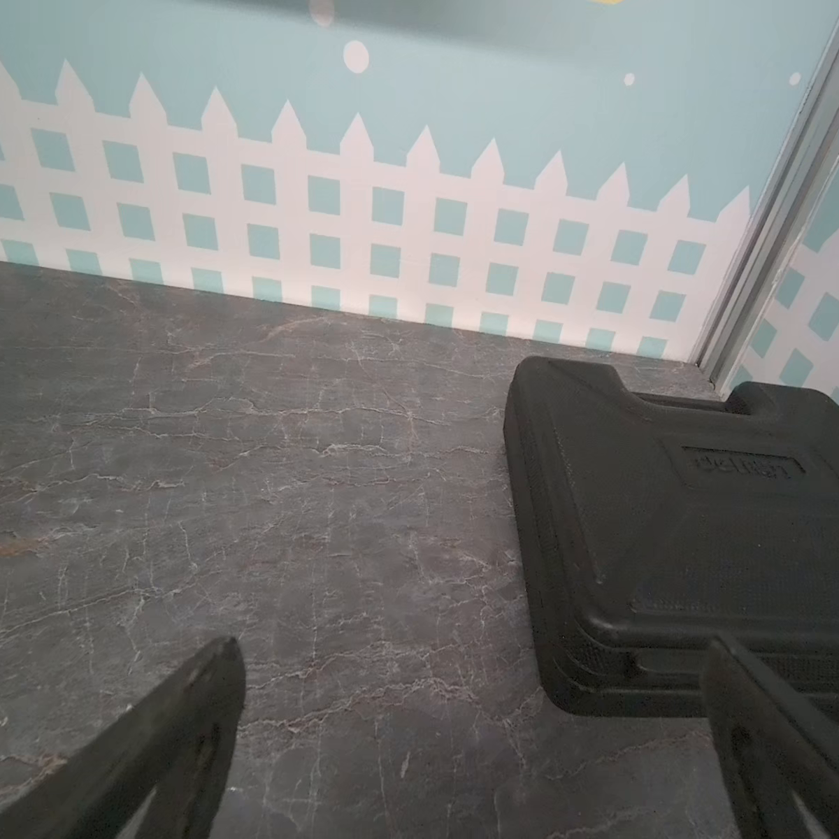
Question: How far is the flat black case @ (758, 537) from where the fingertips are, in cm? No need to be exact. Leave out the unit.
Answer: 17

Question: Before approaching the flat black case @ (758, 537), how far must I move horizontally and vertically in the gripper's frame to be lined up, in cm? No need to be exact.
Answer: right 13, down 6

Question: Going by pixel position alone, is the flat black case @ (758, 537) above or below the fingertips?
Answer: above

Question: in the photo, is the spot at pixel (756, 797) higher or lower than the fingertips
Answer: lower

